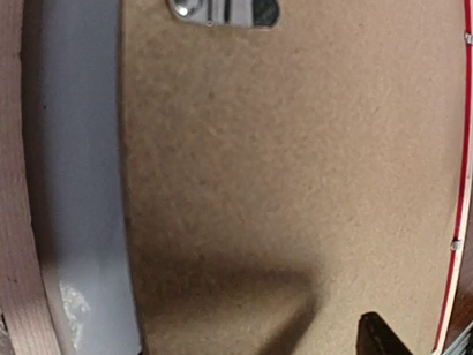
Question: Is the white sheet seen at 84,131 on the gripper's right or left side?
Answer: left

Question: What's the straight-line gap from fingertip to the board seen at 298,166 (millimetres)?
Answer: approximately 44 millimetres

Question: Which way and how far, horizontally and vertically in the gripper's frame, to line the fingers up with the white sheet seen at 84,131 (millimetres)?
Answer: left: 65 millimetres and up: 36 millimetres

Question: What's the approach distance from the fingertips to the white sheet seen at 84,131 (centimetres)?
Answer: approximately 4.7 centimetres

